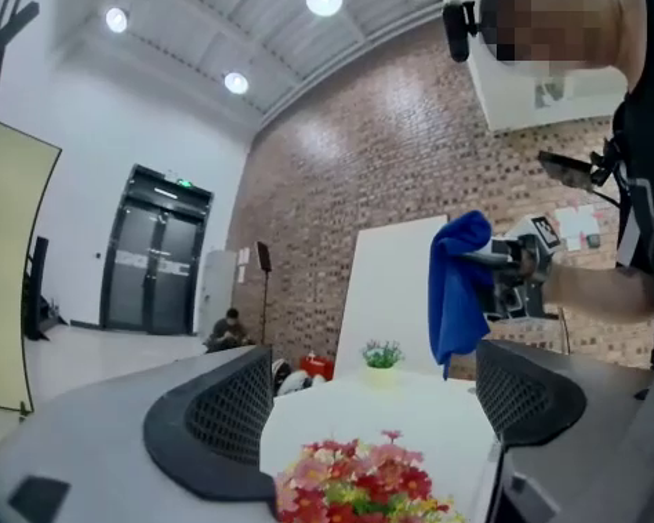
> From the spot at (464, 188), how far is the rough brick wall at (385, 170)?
The segment joining the spot at (464, 188) and the rough brick wall at (385, 170) has a length of 0.86 meters.
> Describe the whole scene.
A wide-angle view shows a tall room with a brick wall, a white wall and bright ceiling lights. In front is a white table with colourful flowers and a small potted plant, while a person at the right holds a gripper device with a blue cloth. Someone else sits low in the background near a dark double door.
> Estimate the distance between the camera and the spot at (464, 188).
The z-distance from the camera to the spot at (464, 188) is 1.37 meters.
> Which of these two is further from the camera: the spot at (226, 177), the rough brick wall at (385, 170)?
When the spot at (226, 177) and the rough brick wall at (385, 170) are compared by camera distance, the farther is the spot at (226, 177).
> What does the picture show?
It shows a person using a handheld gripper to hold a blue cloth near a white table with flowers and a plant in a brick-walled room.
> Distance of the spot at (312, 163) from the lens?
Looking through the camera, the spot at (312, 163) is about 2.94 meters away.
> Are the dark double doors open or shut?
Shut
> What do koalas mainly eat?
Koalas mainly eat eucalyptus leaves.
